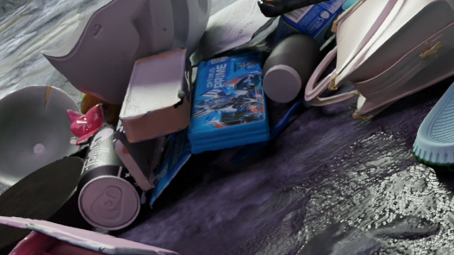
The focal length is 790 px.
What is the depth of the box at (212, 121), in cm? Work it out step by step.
Edge pixels: (211, 58), (152, 206)
True size ≈ 19.6 cm
Size in the image = √((211 − 152)² + (206 − 58)²) = 159 px
Depth = focal length × true size ÷ size in the image = 790 × 19.6 ÷ 159 = 97.4 cm
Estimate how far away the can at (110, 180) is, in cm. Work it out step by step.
Edge pixels: (92, 136), (131, 225)
True size ≈ 11.6 cm
Size in the image = √((131 − 92)² + (225 − 136)²) = 97 px
Depth = focal length × true size ÷ size in the image = 790 × 11.6 ÷ 97 = 94.5 cm
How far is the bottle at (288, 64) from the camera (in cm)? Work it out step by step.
Edge pixels: (306, 34), (272, 101)
True size ≈ 8.9 cm
Size in the image = √((306 − 272)² + (101 − 34)²) = 75 px
Depth = focal length × true size ÷ size in the image = 790 × 8.9 ÷ 75 = 93.7 cm
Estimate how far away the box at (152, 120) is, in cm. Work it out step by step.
Edge pixels: (185, 49), (143, 191)
True size ≈ 17.8 cm
Size in the image = √((185 − 143)² + (191 − 49)²) = 148 px
Depth = focal length × true size ÷ size in the image = 790 × 17.8 ÷ 148 = 95.0 cm
